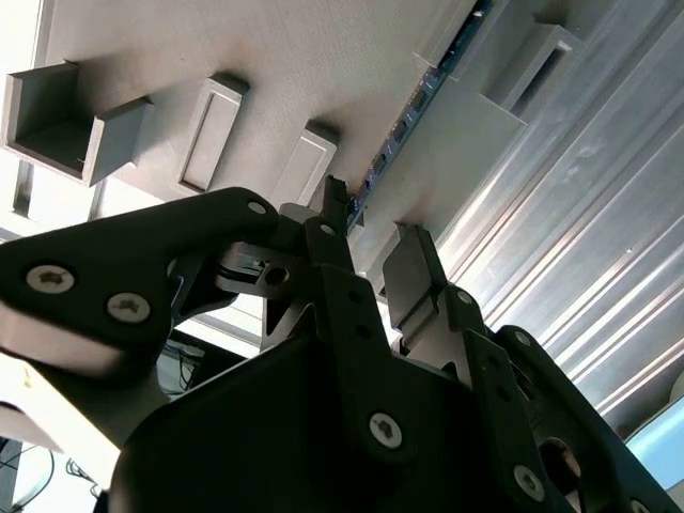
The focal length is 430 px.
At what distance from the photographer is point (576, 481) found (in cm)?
9.1

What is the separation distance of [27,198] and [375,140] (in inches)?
7.81

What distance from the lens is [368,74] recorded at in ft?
0.622

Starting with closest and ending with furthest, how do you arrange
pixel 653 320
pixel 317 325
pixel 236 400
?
pixel 236 400 → pixel 317 325 → pixel 653 320

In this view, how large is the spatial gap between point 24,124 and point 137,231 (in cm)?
13.6

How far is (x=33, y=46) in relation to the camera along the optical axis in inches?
7.56

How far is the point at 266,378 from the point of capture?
0.073 meters

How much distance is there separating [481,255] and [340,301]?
0.571 ft

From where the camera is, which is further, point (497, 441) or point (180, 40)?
point (180, 40)

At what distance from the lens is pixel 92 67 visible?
0.630ft

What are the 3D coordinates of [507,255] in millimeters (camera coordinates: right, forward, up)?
(95, 241, -2)

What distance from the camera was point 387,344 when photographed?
3.28 inches

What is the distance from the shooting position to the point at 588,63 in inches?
7.45

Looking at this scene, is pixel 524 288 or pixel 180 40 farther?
pixel 524 288

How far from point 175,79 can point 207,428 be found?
0.178m

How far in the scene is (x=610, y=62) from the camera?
18.9cm

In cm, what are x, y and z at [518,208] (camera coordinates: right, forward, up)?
(9.5, 22.6, 2.4)

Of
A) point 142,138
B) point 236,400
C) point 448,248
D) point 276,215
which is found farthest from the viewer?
point 448,248

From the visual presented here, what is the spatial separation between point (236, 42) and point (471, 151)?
12.0 centimetres

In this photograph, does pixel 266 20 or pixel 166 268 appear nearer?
pixel 166 268

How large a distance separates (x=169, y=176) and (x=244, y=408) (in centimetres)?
18.1

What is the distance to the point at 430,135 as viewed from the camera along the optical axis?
0.203 metres

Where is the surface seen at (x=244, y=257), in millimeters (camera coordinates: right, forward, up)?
(-24, 107, -1)
